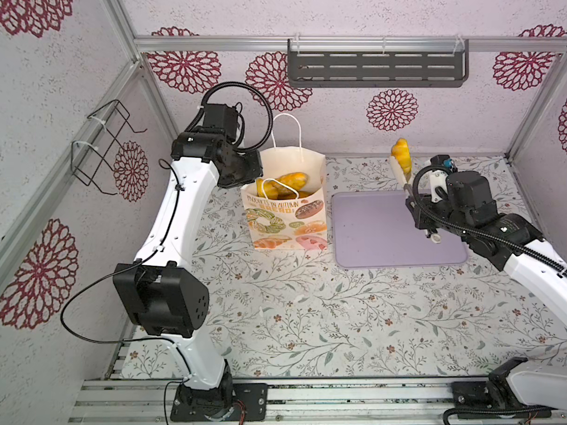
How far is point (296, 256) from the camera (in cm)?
98.5
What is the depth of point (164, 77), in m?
1.04
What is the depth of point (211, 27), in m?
0.93
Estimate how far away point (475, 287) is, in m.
0.93
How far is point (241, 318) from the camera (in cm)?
88.0
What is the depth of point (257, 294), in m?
0.92
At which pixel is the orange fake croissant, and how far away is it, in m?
(296, 179), 0.923 m
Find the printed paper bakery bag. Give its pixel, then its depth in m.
(275, 222), 0.871 m
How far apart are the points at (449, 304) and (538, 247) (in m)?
0.45
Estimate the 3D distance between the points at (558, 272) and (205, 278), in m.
0.82
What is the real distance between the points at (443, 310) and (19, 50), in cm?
104.9
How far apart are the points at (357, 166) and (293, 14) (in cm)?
52.1
